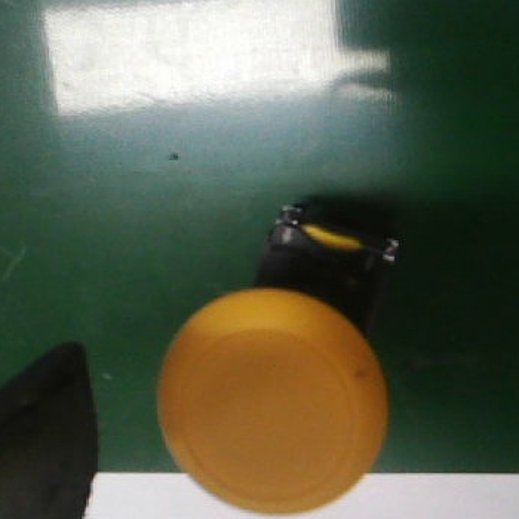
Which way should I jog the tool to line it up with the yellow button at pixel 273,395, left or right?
left
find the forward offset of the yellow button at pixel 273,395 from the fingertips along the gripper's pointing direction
roughly 0.8 cm
